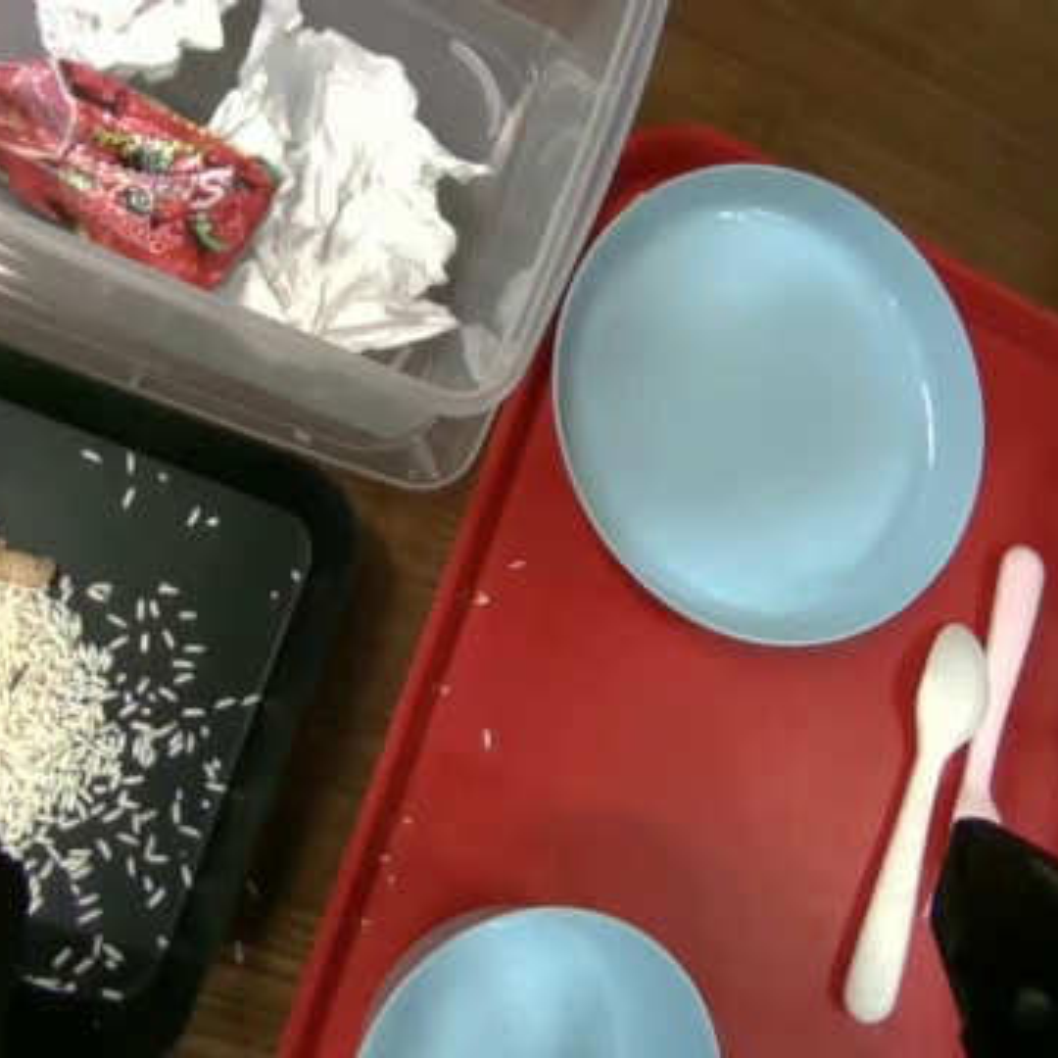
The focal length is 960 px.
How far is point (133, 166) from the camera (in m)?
0.302
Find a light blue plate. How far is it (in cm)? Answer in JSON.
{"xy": [768, 392], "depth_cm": 38.0}
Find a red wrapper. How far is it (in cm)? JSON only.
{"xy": [104, 160], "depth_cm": 30.1}
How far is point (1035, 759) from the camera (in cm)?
39.8
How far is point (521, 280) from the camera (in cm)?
25.9
